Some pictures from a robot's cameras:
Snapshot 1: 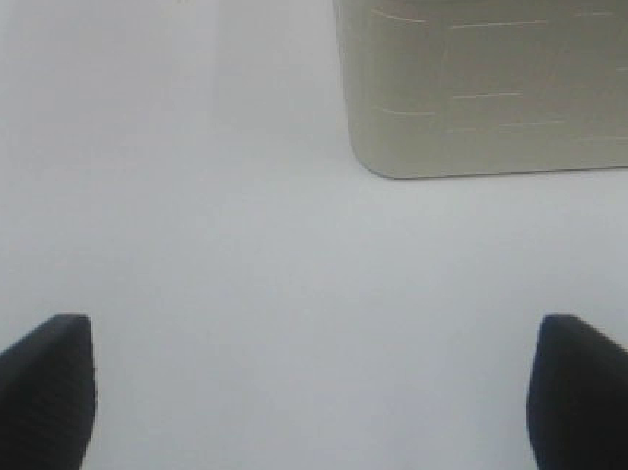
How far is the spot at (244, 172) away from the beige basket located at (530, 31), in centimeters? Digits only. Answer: 19.4
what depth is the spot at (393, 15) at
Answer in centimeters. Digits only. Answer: 33.9
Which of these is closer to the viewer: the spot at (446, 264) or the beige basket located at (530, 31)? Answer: beige basket located at (530, 31)
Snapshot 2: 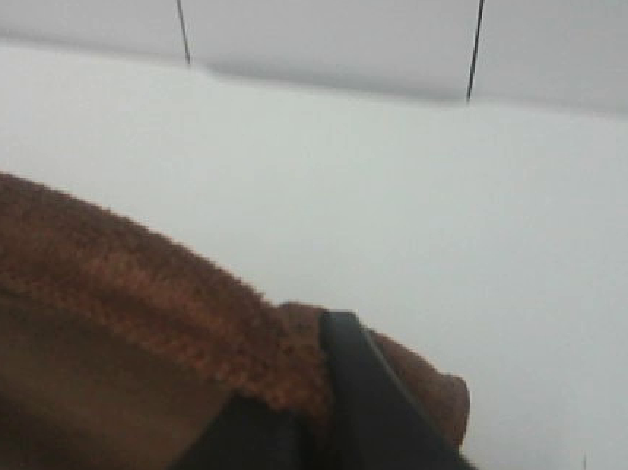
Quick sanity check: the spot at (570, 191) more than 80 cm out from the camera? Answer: No.
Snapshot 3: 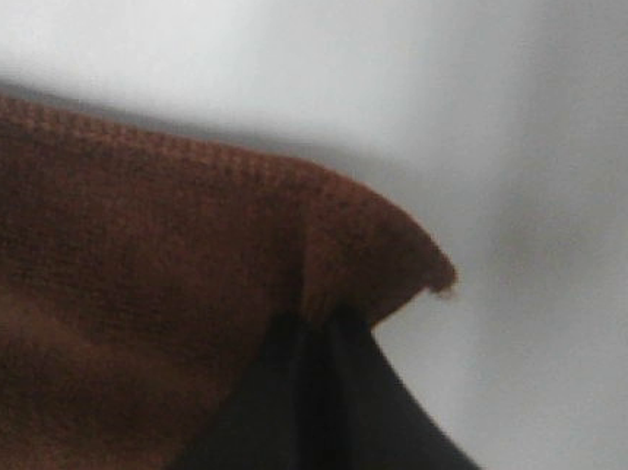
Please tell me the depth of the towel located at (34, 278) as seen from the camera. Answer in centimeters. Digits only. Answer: 12.8
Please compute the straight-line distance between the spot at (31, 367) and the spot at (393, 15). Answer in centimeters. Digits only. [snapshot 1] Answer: 28.0
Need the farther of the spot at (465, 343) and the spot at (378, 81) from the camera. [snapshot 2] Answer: spot at (378, 81)
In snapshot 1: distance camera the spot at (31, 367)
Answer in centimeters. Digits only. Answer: 9.8
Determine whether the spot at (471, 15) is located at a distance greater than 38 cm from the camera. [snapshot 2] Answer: Yes.
